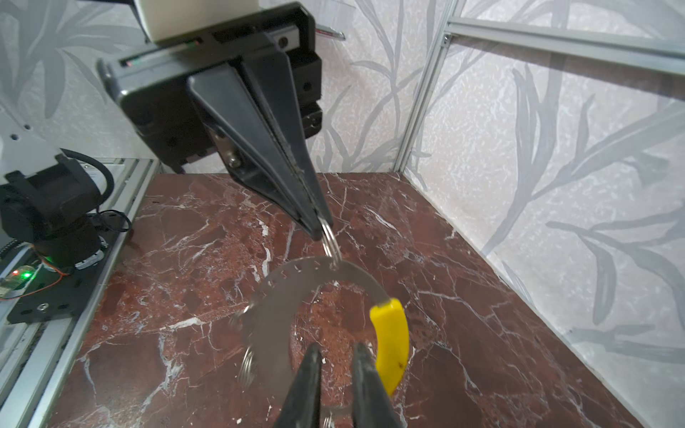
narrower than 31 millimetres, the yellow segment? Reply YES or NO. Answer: YES.
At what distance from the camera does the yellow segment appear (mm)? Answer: Approximately 122 millimetres.
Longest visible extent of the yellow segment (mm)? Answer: Approximately 43 millimetres.
